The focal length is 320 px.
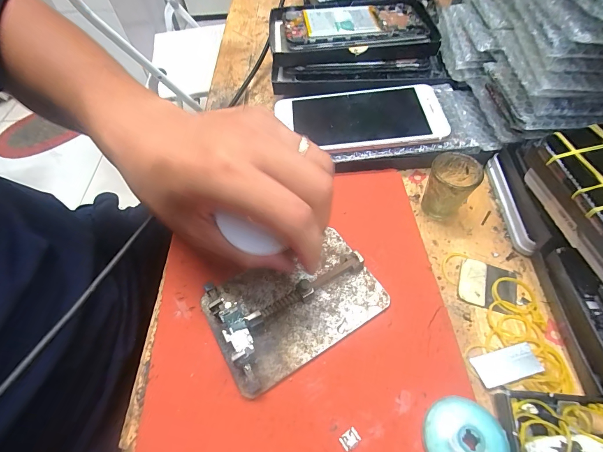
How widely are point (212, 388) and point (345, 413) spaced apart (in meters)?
0.085

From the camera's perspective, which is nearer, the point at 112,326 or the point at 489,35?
the point at 489,35

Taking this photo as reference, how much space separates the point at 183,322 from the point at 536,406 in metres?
0.228

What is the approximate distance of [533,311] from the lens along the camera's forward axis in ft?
0.726

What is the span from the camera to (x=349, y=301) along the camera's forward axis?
225 mm

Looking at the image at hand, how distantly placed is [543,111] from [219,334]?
285 mm

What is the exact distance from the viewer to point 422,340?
21.2 cm

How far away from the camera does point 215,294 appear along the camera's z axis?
8.87 inches

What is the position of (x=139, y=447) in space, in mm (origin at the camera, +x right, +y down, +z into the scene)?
(-96, 132, 187)

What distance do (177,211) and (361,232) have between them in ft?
0.481

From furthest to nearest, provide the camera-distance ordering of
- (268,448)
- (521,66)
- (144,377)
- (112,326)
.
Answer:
1. (112,326)
2. (521,66)
3. (144,377)
4. (268,448)

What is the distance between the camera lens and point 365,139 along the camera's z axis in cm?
27.8

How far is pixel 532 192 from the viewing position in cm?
23.2

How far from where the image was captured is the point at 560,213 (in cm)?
21.0

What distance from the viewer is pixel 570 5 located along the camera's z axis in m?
0.194

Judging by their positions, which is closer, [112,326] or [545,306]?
[545,306]

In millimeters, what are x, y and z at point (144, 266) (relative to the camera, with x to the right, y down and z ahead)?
(-205, 53, 410)

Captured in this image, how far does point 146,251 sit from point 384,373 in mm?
343

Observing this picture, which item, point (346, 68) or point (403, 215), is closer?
point (403, 215)

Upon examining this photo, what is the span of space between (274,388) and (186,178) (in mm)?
138

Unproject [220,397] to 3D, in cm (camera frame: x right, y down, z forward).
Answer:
(-5.1, 10.8, 19.9)

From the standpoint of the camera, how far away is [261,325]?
21.8cm

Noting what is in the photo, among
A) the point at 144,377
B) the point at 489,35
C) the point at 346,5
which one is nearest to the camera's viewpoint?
the point at 144,377
